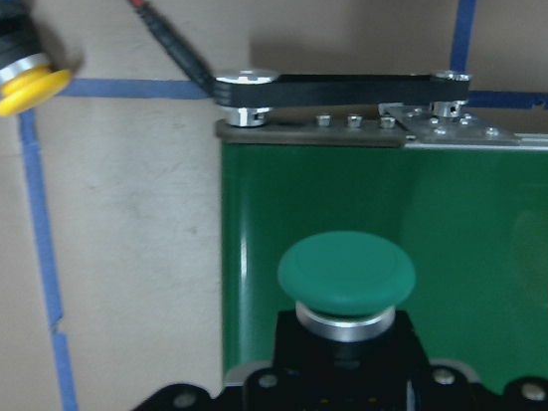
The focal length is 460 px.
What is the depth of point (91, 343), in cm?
30.6
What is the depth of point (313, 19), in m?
0.25
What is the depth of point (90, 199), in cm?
27.2
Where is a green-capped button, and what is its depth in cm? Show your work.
Pixel: (352, 274)
Edges: (278, 273), (414, 273)
Size in the image = 414 - 278 = 136 px
True size ≈ 3.7 cm
Depth = focal length × true size / size in the image = 460 × 3.7 / 136 = 12.5 cm
